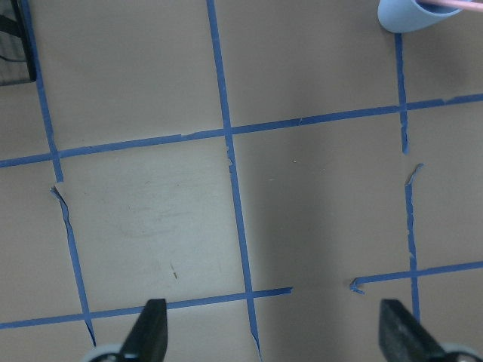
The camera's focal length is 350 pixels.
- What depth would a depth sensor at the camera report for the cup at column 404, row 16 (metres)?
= 0.395
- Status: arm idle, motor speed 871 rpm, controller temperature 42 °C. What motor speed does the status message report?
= The reported motor speed is 871 rpm.
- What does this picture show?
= It shows a pale surface marked with a grid of blue lines, with a light blue cup-like container at the top right, part of a dark object at the top left and dark gripper fingers at the bottom edge.
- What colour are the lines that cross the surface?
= The lines are blue.
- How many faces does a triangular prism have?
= Five faces
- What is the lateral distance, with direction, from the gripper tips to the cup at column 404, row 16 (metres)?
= right: 0.167
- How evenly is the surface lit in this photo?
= The lighting is uneven, with some patches of the surface brighter than others.
